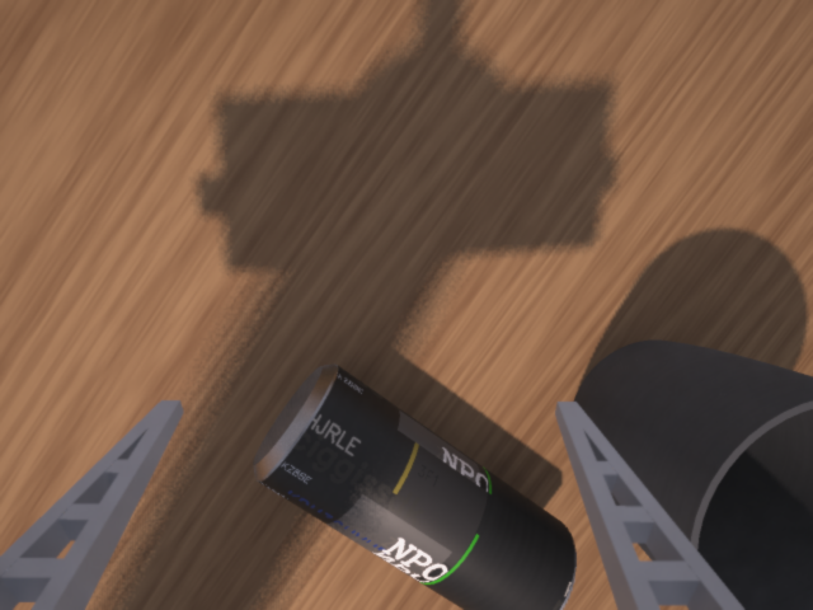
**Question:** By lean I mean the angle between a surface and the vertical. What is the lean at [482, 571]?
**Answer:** 89°

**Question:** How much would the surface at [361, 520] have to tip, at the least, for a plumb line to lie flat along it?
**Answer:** 70°

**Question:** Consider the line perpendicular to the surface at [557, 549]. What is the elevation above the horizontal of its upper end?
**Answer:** 38°

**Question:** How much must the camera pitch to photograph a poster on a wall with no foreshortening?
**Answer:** 79°

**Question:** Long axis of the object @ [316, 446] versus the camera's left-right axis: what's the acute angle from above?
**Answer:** 38°

